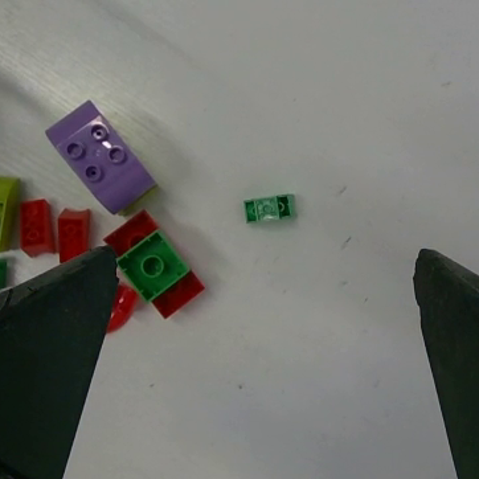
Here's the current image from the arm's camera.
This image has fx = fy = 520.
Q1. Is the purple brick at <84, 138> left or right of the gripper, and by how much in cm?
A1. 10.6 to the left

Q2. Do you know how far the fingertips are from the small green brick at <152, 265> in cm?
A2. 18.3

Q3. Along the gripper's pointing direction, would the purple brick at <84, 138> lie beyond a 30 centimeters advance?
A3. nope

